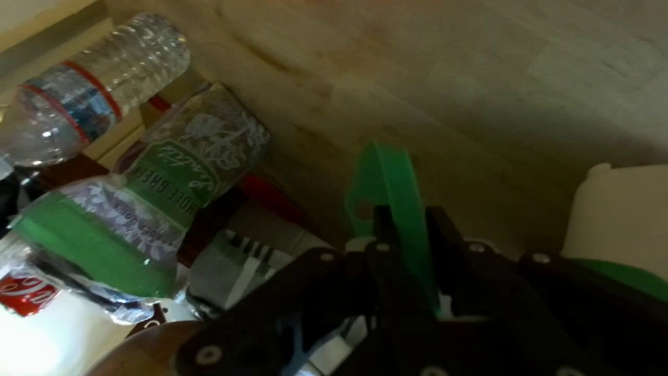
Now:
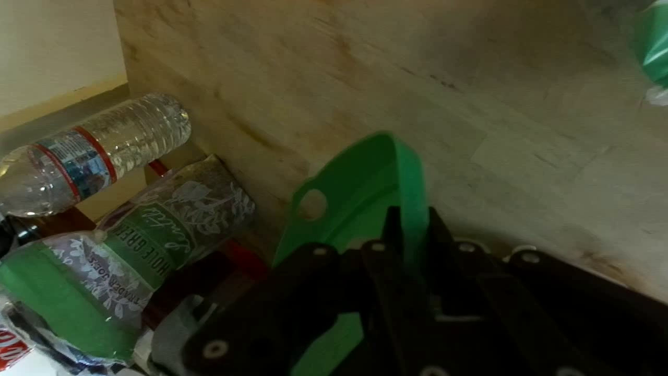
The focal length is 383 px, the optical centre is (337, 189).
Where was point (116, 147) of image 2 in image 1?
[115, 81]
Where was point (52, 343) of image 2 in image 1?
[87, 286]
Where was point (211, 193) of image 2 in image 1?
[224, 125]
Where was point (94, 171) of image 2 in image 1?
[98, 111]
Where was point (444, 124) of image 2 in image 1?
[498, 32]
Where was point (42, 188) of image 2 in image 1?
[46, 134]
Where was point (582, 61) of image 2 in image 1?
out of view
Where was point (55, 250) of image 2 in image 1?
[76, 199]
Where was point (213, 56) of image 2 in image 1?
out of view
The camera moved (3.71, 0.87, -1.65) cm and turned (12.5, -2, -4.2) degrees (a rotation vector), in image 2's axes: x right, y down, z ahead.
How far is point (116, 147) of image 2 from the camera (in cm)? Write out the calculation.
Same point in image 1: (115, 81)
Lens distortion: small
Corrected for the turn = (115, 81) rotated by (-12.5, 2, 4.2) degrees = (146, 154)
Shift in x = 146 - 116 = 30 px
Pixels from centre = 146 - 337 = -191 px
Depth = (focal length × move right - pixels from centre × move ahead) / shift = (383 × 3.71 - (-191) × (-1.65)) / 30 = (1420.93 - 315.15) / 30 = 1105.78 / 30 = 36.9 cm
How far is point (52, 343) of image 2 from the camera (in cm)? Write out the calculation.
Same point in image 1: (87, 286)
Lens distortion: small
Corrected for the turn = (87, 286) rotated by (-12.5, 2, 4.2) degrees = (77, 358)
Shift in x = 77 - 52 = 25 px
Pixels from centre = 77 - 337 = -260 px
Depth = (focal length × move right - pixels from centre × move ahead) / shift = (383 × 3.71 - (-260) × (-1.65)) / 25 = (1420.93 - 429) / 25 = 991.93 / 25 = 39.7 cm
